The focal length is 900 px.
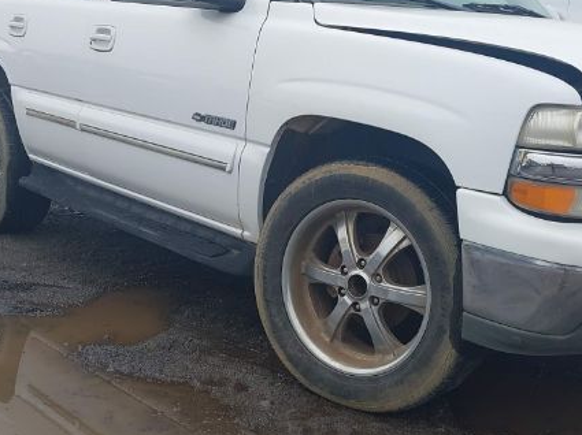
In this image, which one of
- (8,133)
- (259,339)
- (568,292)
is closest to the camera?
(568,292)

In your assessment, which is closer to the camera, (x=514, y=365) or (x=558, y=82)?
(x=558, y=82)

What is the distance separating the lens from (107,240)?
18.5 feet

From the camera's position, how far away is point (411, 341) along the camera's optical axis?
3.19 meters

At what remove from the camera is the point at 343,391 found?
10.7 feet

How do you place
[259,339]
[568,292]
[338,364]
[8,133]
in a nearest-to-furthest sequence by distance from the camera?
[568,292]
[338,364]
[259,339]
[8,133]

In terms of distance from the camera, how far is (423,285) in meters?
3.17

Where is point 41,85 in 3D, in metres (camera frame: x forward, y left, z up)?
(4.90, 1.35, 0.72)

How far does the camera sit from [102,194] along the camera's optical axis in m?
4.63

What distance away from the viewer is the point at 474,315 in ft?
9.32

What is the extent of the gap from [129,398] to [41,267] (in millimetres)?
1885

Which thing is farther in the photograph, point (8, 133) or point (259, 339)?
point (8, 133)

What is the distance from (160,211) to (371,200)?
1424 mm

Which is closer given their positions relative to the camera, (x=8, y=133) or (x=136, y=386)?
(x=136, y=386)

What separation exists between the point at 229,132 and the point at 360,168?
725 millimetres

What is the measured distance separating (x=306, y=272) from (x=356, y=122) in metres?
0.64

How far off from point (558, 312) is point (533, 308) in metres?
0.07

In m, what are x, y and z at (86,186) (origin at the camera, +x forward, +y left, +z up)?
(4.77, 1.08, 0.16)

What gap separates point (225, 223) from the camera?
12.6 feet

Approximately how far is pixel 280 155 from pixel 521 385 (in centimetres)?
135

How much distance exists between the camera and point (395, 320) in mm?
3357

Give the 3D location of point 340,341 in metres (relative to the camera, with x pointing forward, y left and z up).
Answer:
(3.44, -0.19, -0.47)

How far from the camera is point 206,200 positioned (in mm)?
3879
